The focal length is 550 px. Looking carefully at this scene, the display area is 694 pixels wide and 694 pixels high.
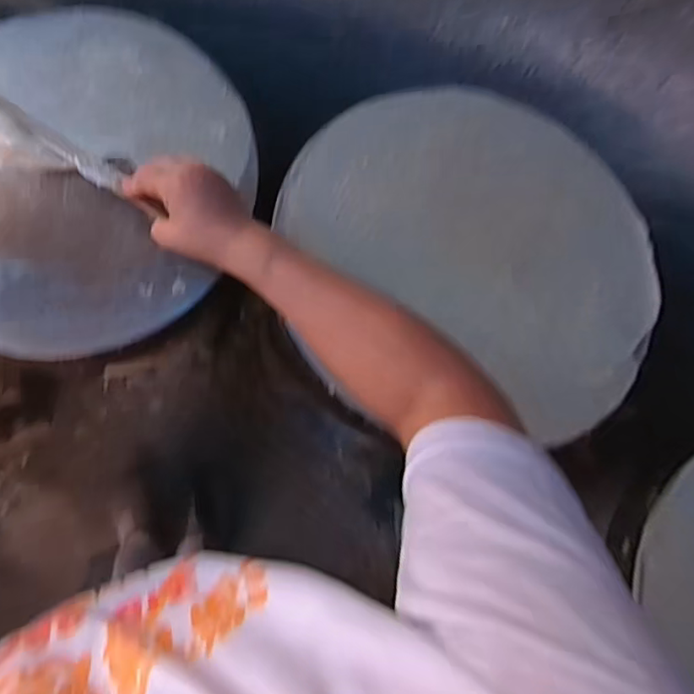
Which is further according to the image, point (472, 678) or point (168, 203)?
point (168, 203)

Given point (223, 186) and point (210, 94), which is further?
point (210, 94)

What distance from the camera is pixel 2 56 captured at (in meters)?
0.487

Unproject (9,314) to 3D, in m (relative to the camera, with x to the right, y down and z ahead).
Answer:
(-0.309, -0.029, 0.462)

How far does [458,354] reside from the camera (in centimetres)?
39.7

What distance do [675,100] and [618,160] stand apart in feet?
0.379

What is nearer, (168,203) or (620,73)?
(168,203)

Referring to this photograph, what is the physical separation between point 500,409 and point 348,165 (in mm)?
308

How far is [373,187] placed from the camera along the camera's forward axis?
0.575 m

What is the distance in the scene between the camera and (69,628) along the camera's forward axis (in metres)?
0.320

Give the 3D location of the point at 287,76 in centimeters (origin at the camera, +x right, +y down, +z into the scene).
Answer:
(-8.5, -39.8, 74.9)

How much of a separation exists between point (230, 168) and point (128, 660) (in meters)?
0.407

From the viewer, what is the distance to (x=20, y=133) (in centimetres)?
45.1

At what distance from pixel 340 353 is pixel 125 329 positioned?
0.696 ft

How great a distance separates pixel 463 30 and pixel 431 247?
0.299 m

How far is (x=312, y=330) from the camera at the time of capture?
0.420 m

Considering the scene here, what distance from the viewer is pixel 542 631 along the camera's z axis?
234mm

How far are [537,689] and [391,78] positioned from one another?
0.709m

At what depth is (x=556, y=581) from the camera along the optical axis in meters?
0.257

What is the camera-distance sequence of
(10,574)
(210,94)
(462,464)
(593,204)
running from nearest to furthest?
(462,464) → (210,94) → (593,204) → (10,574)

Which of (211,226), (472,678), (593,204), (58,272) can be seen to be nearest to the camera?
(472,678)

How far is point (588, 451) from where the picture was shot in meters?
0.697

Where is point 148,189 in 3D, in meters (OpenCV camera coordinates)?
(-0.172, -0.137, 0.441)
